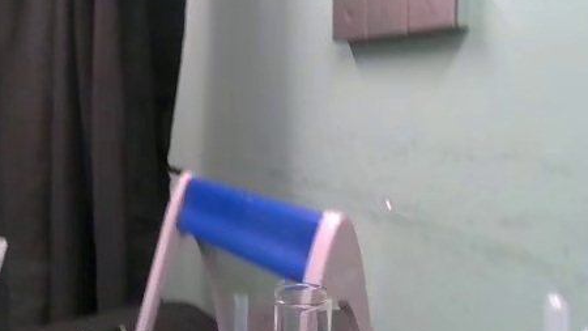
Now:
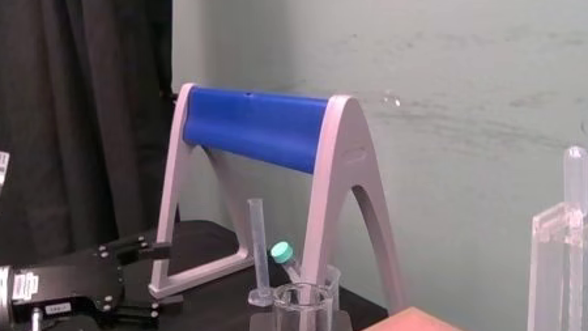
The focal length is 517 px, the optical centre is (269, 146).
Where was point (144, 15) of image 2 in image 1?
[151, 91]
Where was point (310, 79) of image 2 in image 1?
[305, 168]
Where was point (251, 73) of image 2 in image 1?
[248, 155]
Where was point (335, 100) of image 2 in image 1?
[328, 217]
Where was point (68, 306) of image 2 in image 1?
out of view
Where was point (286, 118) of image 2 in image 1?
[280, 225]
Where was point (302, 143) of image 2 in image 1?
[293, 252]
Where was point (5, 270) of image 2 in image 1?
out of view
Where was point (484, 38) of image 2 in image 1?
[475, 155]
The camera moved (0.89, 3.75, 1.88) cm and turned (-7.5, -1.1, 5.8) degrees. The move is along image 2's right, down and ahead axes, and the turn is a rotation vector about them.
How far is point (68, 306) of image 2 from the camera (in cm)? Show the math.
In image 1: out of view, so can't triangulate
Depth ≈ 46.8 cm
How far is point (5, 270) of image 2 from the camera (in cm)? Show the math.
In image 1: out of view, so can't triangulate
Depth ≈ 46.3 cm
